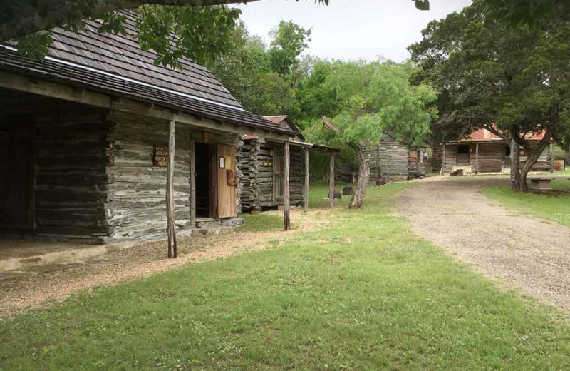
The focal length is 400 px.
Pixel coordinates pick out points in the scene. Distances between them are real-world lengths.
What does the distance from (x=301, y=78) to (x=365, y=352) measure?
3782cm

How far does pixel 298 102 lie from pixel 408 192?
45.5ft

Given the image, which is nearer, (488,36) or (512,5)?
(512,5)

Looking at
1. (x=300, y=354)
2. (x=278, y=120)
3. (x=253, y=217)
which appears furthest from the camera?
(x=278, y=120)

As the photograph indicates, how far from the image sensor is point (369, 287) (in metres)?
5.59

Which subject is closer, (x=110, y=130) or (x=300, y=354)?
(x=300, y=354)

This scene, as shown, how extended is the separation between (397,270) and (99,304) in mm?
4447

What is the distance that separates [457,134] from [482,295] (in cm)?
2678

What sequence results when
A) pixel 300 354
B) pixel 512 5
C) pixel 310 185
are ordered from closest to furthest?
pixel 512 5
pixel 300 354
pixel 310 185

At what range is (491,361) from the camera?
3525 mm

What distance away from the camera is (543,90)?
63.8ft

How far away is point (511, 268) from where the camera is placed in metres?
6.90

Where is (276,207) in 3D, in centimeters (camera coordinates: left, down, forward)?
(41, 100, 1858)

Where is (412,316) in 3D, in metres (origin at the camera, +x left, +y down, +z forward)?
(-1.42, 1.46, 4.51)

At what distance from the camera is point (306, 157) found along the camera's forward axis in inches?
648

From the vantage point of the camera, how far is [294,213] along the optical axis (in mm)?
16375

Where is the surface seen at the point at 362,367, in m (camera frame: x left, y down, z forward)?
(-0.66, 1.54, 3.42)

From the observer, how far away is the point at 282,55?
37750mm

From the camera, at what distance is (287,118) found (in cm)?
2272

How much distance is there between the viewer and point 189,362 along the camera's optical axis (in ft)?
11.4

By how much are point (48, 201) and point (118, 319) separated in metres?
5.78

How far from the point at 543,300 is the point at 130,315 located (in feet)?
16.8

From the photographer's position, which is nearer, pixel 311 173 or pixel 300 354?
pixel 300 354
